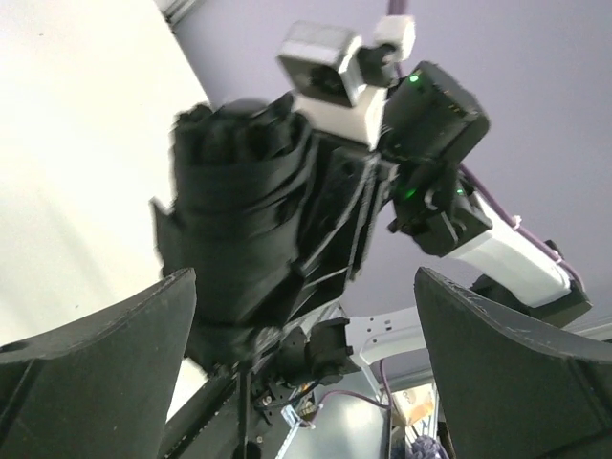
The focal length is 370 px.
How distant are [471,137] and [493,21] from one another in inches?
21.77

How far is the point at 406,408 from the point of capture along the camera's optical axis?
3.055 ft

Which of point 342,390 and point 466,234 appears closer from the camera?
point 466,234

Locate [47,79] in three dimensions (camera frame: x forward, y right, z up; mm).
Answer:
(489, -347, 197)

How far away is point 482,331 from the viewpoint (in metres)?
0.09

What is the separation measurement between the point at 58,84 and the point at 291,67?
46.1 centimetres

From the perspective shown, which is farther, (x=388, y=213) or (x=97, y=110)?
(x=388, y=213)

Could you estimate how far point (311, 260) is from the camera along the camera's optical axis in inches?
8.21

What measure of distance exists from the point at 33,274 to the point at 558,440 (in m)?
0.45

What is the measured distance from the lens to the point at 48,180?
432 mm

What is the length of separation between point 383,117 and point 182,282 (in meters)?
0.21

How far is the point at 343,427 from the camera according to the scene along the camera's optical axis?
0.71 m

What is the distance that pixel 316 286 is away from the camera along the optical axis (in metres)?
0.23

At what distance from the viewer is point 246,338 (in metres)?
0.20

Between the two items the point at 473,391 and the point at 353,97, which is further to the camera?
the point at 353,97

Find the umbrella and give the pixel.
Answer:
[240, 220]

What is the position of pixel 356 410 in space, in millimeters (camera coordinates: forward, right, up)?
(778, 99, -383)

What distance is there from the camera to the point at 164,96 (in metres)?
0.69
